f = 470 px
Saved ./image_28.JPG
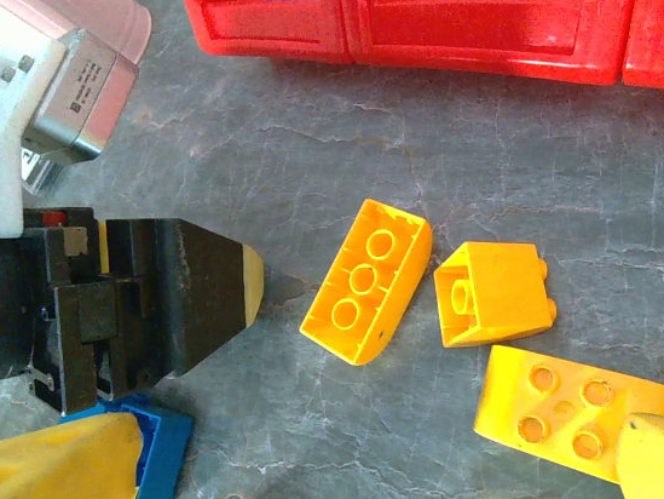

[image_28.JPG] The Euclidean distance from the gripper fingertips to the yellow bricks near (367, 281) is 0.109 meters.
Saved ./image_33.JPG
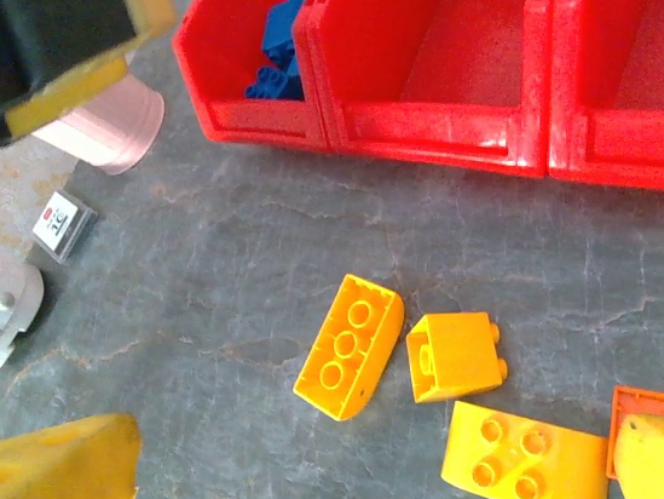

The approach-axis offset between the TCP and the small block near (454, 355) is 0.089 meters.
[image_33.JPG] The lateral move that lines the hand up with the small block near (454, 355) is 0.032 meters right.
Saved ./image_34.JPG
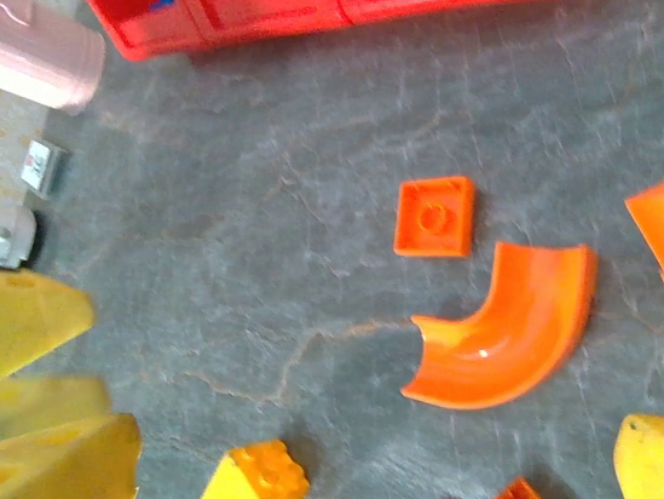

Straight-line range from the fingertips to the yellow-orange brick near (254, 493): 0.146 meters.
